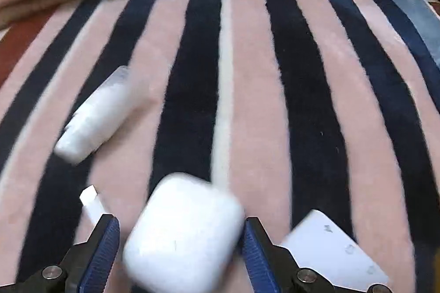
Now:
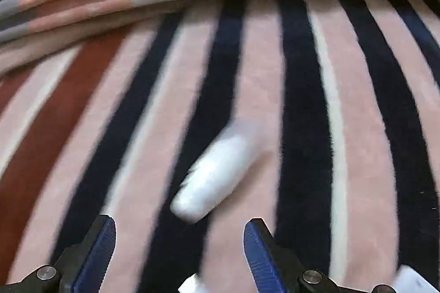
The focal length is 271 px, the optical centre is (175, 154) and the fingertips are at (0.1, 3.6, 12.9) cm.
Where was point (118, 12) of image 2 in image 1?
out of view
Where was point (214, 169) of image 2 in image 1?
[93, 113]
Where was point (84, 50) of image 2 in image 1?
[13, 31]
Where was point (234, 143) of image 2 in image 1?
[114, 90]
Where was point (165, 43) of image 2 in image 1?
[80, 19]
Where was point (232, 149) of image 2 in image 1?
[112, 95]
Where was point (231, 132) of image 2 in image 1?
[112, 81]
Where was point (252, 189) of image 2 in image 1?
[133, 133]
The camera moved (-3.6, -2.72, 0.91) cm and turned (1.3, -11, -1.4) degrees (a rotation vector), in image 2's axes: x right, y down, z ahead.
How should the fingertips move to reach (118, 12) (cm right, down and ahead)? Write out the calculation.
In image 1: out of view, so can't triangulate
Estimated depth ~ 28.3 cm
Right of the camera ~ -6.7 cm
Down from the camera ~ -16.8 cm
From the fingertips = (right, down, depth) - fingertips = (-6.7, -16.8, 28.3) - (0.1, 3.6, 12.9) = (-6.8, -20.4, 15.4) cm
If I closed now, would that point be between the fingertips? no
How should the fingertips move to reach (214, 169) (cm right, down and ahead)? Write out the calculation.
In image 1: (93, 113)
Lens distortion: small
Corrected for the turn = (93, 113) rotated by (-1.3, 11, 1.4) degrees = (148, 119)
Parallax in x = 148 - 214 = -66 px
Pixels from centre = 148 - 175 = -27 px
Depth = (focal length * move right - pixels from centre * move ahead) / parallax = (271 * (-3.6) - (-27) * 0.91) / (-66) = (-975.6 - (-24.57)) / (-66) = -951.03 / (-66) = 14.4 cm
Right of the camera = (x - centre x) * depth / focal length = (214 - 175) * 14.4 / 271 = 2.1 cm
Down from the camera = (y - centre y) * depth / focal length = (169 - 154) * 14.4 / 271 = 0.8 cm
From the fingertips = (right, down, depth) - fingertips = (2.1, 0.8, 14.4) - (0.1, 3.6, 12.9) = (2.0, -2.8, 1.5) cm
If I closed now, would that point be between the fingertips? no
